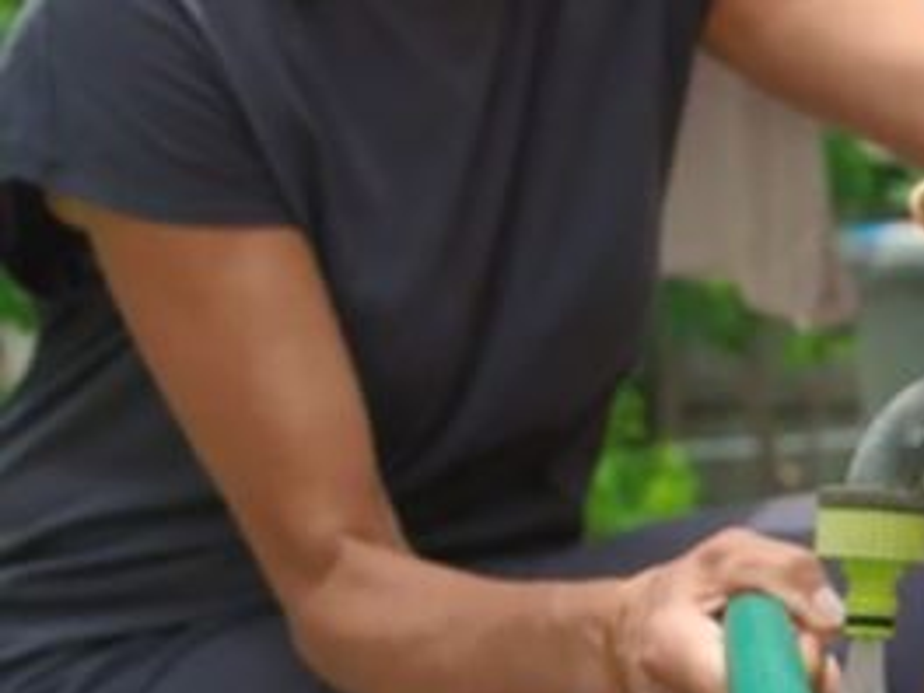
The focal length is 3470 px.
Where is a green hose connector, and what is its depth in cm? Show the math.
Position in the image: (876, 551)
Endpoints: (866, 638), (883, 491)
Apparent size = √((883 − 866)² + (638 − 491)²) = 148 px
Physical size ≈ 5.3 cm
Depth = focal length × physical size / apparent size = 3470 × 5.3 / 148 = 124.3 cm
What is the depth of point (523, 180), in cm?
168.8
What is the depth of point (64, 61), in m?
1.55
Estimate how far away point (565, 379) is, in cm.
171.4
